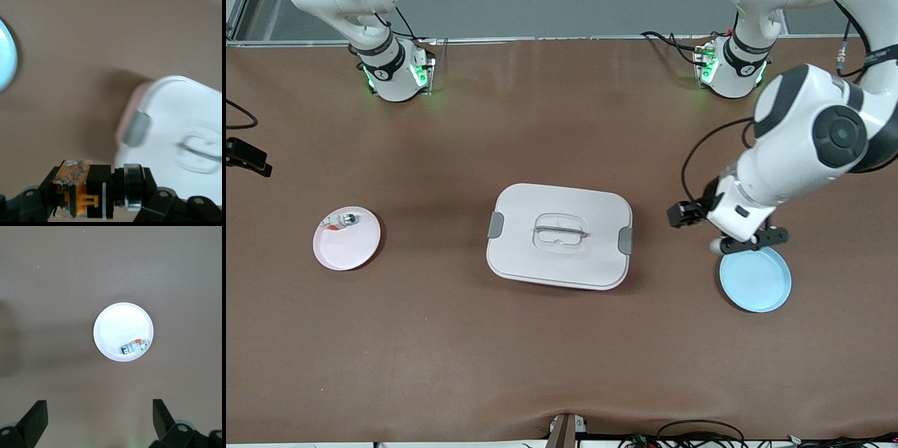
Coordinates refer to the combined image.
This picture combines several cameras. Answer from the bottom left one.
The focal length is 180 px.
Quick check: the pink plate seen at 115,325 wider than 3 inches? Write 1 for yes and 0 for no.

1

Need depth of the pink plate seen at 115,325 from the camera.

About 22.1 inches.

